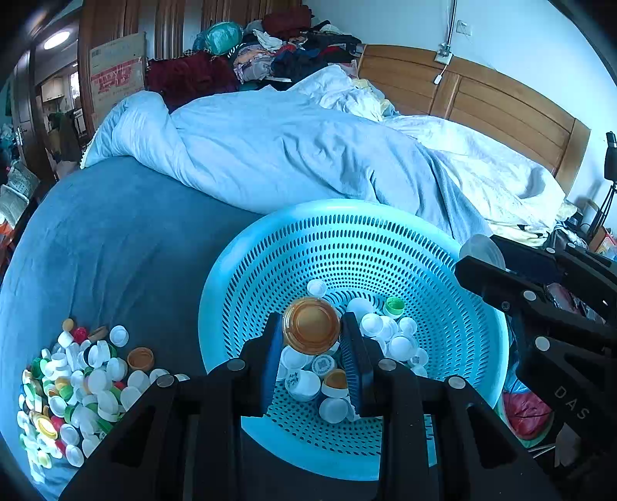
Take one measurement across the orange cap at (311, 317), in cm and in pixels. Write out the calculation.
Actual size ≈ 3.0 cm
Opposite edges: (311, 296), (311, 355)
Size in pixels = 355 − 296 = 59 px
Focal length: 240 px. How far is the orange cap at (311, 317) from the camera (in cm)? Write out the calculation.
Distance from the camera = focal length × actual size ÷ size in pixels = 240 × 3.0 ÷ 59 = 12.2 cm
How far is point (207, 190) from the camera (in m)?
0.497
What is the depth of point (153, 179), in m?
0.591
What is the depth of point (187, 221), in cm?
46.1
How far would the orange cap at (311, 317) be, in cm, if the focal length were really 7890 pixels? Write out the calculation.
Distance from the camera = focal length × actual size ÷ size in pixels = 7890 × 3.0 ÷ 59 = 401.2 cm
